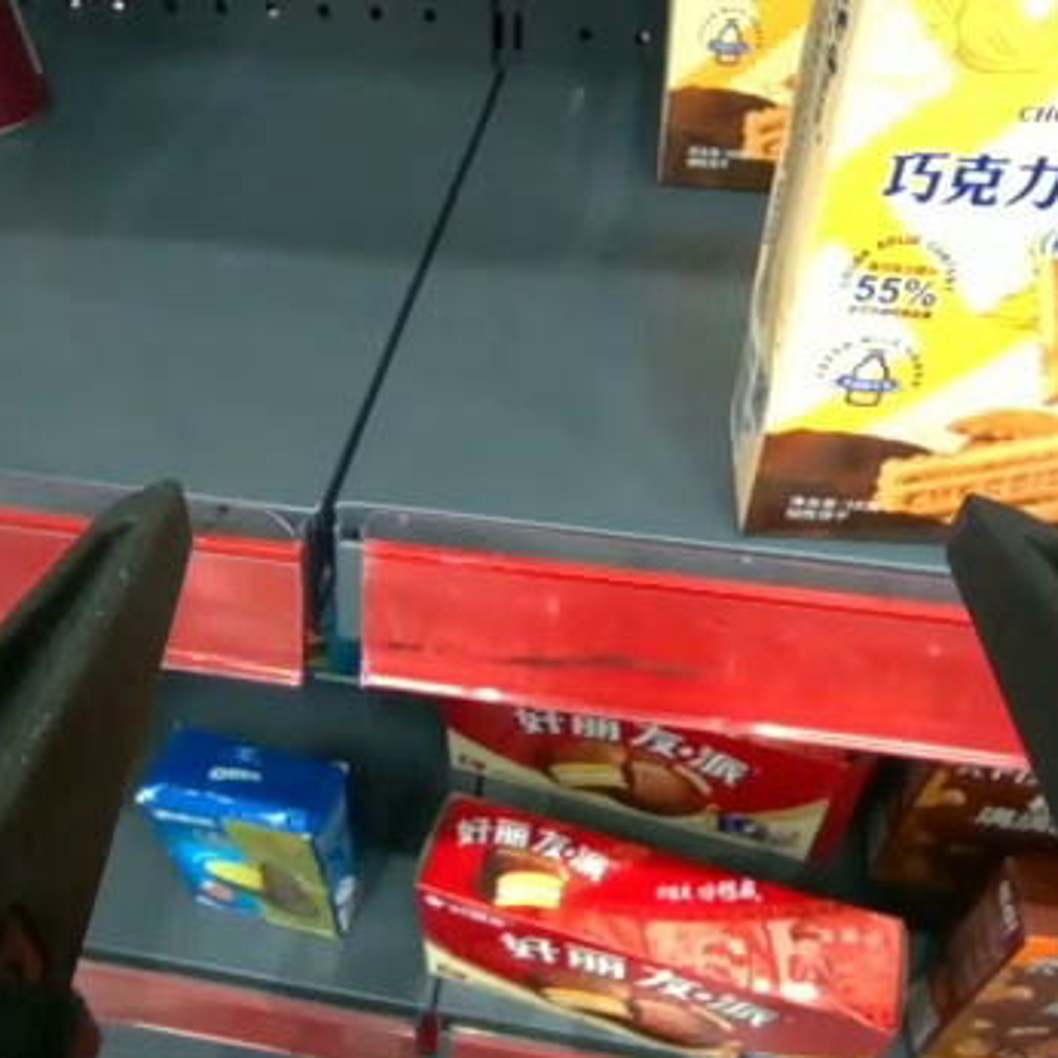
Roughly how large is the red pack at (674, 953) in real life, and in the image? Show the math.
True size ~ 24.1 cm
Edge pixels: (420, 881), (897, 1017)
Size in the image = sqrt((897 - 420)**2 + (1017 - 881)**2) = 496 px
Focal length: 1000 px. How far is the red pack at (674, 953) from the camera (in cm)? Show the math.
Distance from the camera = focal length * true size / size in the image = 1000 * 24.1 / 496 = 48.6 cm
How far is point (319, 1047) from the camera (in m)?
0.604
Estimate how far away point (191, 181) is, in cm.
37.8
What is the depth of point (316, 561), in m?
0.270
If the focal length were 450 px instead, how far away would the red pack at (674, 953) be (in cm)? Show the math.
Distance from the camera = focal length * true size / size in the image = 450 * 24.1 / 496 = 21.9 cm
